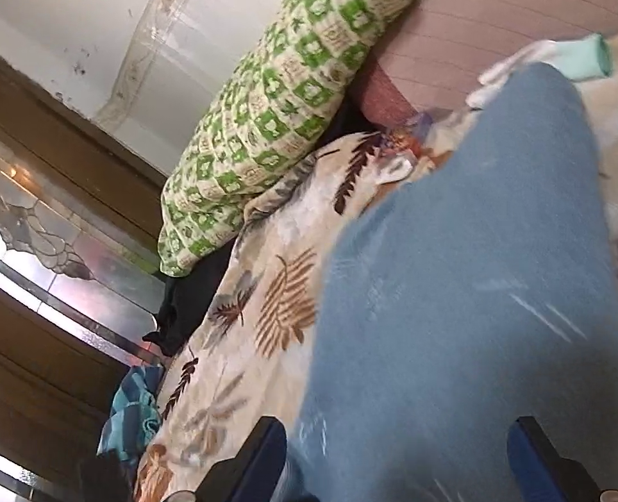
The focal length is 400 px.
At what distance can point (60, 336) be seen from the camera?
0.94 m

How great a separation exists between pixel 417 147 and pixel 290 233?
0.21 m

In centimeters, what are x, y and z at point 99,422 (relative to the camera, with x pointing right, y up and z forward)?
(-62.9, -44.4, 93.9)

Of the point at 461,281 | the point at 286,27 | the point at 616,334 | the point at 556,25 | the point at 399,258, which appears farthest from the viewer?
the point at 286,27

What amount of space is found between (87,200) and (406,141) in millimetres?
1028

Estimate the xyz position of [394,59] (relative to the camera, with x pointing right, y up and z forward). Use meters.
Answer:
(0.094, 0.245, 0.449)

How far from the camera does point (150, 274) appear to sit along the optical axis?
1161mm

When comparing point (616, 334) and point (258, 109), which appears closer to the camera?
point (616, 334)

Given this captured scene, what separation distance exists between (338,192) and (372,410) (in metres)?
0.35

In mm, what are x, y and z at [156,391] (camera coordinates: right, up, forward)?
(-307, -255, 694)

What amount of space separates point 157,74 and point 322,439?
110.6 centimetres

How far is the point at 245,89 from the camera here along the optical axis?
525 millimetres

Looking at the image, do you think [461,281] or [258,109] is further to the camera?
[258,109]

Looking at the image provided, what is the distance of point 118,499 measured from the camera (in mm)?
158

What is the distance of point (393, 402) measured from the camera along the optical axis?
0.19 meters

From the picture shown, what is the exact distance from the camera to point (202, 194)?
60.7 centimetres

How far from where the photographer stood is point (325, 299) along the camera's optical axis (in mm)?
302

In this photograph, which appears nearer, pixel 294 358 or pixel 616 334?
pixel 616 334

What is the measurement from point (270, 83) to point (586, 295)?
450mm

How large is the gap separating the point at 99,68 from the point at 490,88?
1.17 m

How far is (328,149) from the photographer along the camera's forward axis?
549 millimetres

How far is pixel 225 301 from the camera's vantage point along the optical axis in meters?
0.62

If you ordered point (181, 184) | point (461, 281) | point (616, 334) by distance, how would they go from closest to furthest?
point (616, 334), point (461, 281), point (181, 184)
